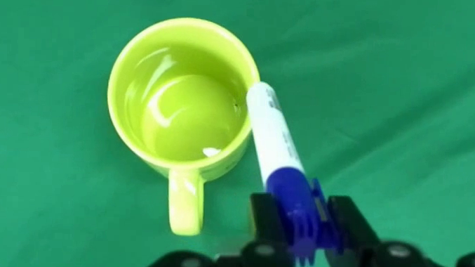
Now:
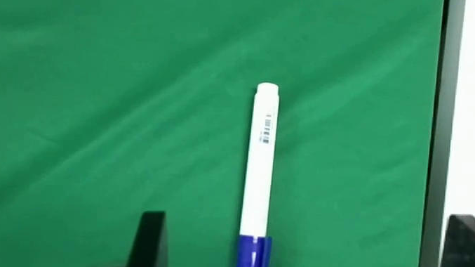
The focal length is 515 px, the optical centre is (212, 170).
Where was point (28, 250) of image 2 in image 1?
hidden
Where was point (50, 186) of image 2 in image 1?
[352, 175]
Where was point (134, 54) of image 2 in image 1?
[423, 70]
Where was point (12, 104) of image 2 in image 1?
[325, 108]
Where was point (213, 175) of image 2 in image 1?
out of view
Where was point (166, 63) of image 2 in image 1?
[451, 78]
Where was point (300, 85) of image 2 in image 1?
out of view
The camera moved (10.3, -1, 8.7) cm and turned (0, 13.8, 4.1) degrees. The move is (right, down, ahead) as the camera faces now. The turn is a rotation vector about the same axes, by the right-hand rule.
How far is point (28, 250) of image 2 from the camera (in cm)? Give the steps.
Match in image 1: hidden, so can't triangulate
Depth ≈ 29.1 cm
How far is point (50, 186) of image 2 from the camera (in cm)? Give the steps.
Match in image 1: (352, 175)
Lens distortion: small
Corrected for the turn = (352, 175) rotated by (0, -13.8, -4.1) degrees = (225, 170)
Disparity in x = 225 - 50 = 175 px
Pixels from centre = 225 - 212 = 13 px
Depth = (focal length * move right - pixels from centre * move ahead) / disparity = (515 * 10.3 - 13 * 8.7) / 175 = (5304.5 - 113.1) / 175 = 5191.4 / 175 = 29.7 cm
